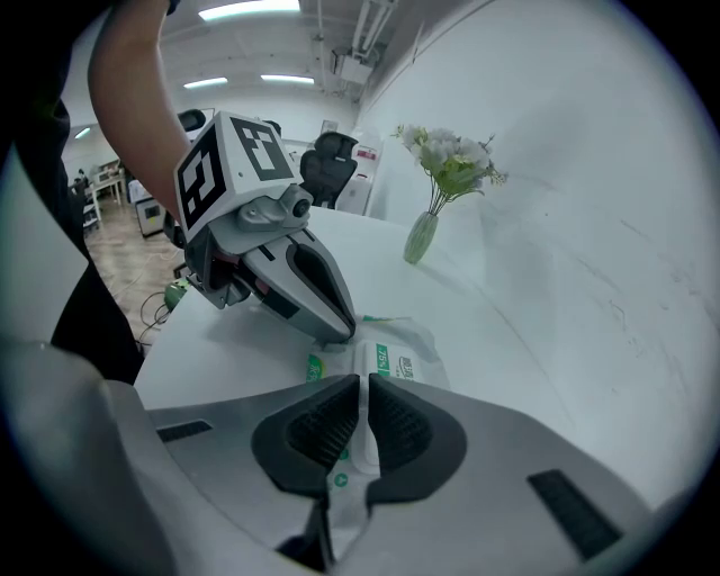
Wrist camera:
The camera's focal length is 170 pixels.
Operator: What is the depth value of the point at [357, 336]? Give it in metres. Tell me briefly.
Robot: In camera coordinates, the point at [357, 336] has a depth of 0.158 m.
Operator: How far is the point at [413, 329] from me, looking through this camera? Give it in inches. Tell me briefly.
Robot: The point at [413, 329] lies at roughly 6.8 in from the camera.
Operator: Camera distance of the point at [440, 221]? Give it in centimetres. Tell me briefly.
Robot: Along the camera's viewing axis, the point at [440, 221] is 62.7 cm out.
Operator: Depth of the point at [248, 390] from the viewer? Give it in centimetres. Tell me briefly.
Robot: The camera sees the point at [248, 390] at a depth of 13.1 cm.
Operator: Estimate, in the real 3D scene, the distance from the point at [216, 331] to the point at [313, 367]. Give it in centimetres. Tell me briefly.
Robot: The straight-line distance between the point at [216, 331] and the point at [313, 367] is 13.8 cm.
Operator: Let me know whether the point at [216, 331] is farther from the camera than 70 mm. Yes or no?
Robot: Yes
